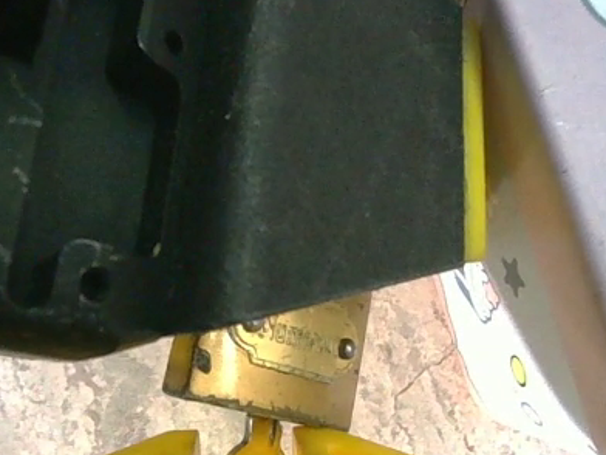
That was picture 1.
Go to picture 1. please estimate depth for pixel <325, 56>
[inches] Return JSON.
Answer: {"answer_in": 2.5}
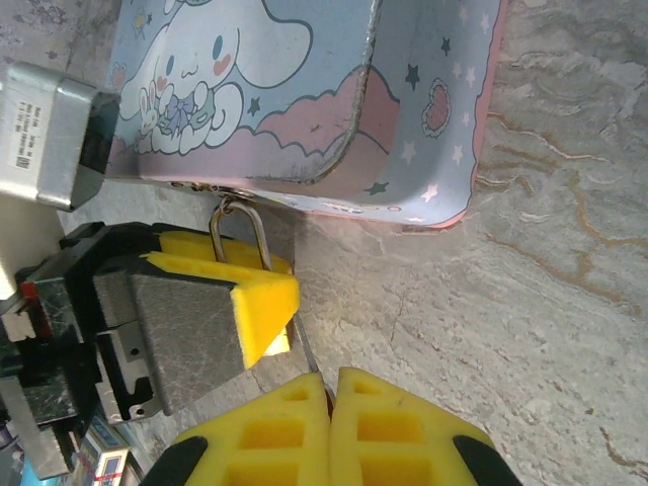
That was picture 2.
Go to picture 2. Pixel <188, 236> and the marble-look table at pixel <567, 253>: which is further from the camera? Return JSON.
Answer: {"answer": "pixel <188, 236>"}
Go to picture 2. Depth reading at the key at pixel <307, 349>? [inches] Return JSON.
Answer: {"answer_in": 7.2}
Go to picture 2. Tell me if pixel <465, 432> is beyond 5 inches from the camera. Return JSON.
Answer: {"answer": false}
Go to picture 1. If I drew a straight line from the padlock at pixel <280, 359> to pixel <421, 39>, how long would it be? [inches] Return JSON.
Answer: {"answer_in": 1.8}
